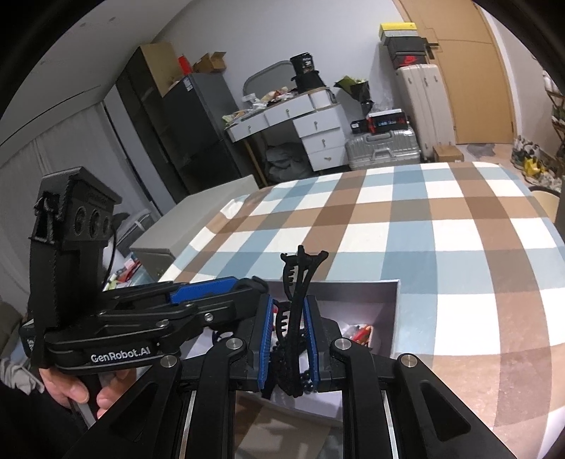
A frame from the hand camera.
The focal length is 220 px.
I need to know if the surface at column 207, row 164 is closer than 60 in to the camera. Nope
I need to know if the surface at column 405, row 282 is closer than 6 in to the camera. Nope
I need to know if the surface at column 160, row 127 is closer than 150 in to the camera. Yep
I need to know if the surface at column 167, row 180 is closer than 200 in to the camera. Yep
I need to know if the surface at column 167, row 226 is closer than 56 in to the camera. Yep
I need to know if the surface at column 382, row 289 is closer than 10 in to the camera. Yep
